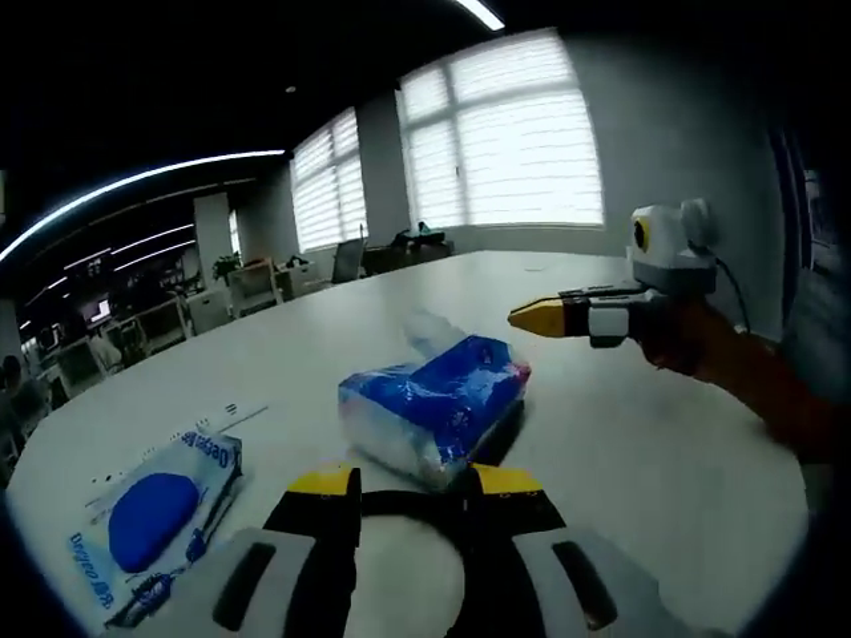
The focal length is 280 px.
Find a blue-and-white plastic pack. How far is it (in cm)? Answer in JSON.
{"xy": [420, 418], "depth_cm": 15.5}
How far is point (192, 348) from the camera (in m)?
0.530
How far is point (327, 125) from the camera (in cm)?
290.6
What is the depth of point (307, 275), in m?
2.984
